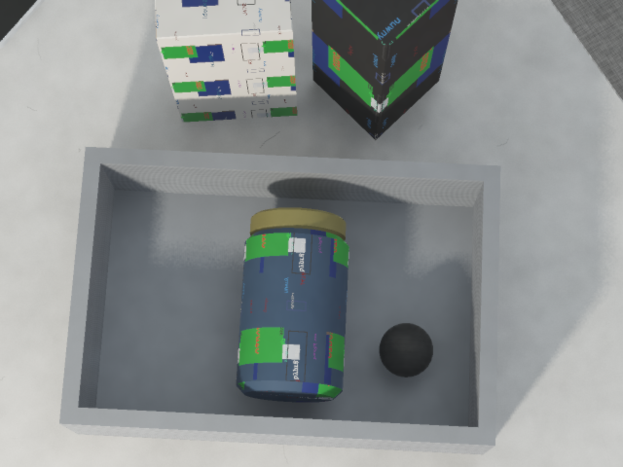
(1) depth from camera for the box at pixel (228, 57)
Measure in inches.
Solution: roughly 37.1 inches
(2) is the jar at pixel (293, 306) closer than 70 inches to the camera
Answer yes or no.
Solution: yes
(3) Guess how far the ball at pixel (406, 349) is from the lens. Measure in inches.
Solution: roughly 38.7 inches
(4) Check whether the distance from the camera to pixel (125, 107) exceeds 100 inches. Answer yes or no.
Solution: no
